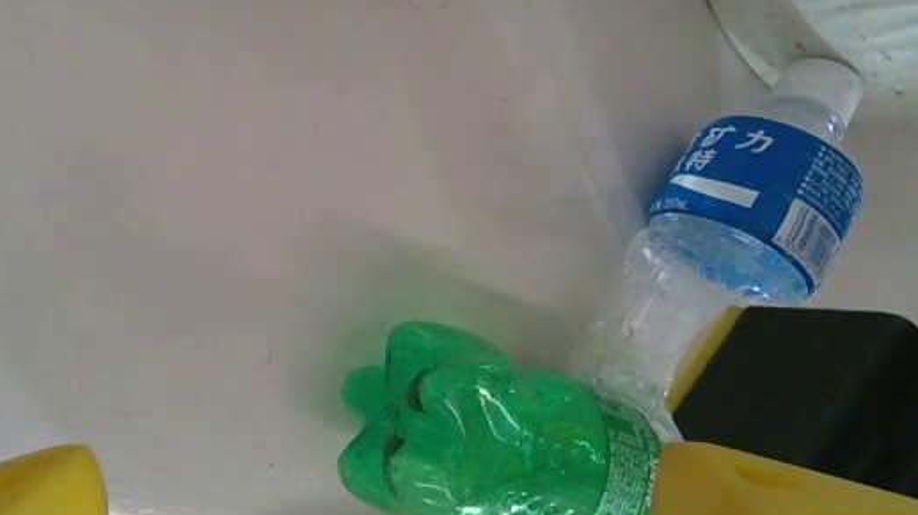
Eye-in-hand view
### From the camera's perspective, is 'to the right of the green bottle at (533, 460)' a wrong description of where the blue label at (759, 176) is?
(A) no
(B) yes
(A) no

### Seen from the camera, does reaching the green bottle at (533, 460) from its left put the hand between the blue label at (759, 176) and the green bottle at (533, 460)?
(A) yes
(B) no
(B) no

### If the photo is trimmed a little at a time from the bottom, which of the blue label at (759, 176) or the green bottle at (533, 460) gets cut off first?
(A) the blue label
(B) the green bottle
(B) the green bottle

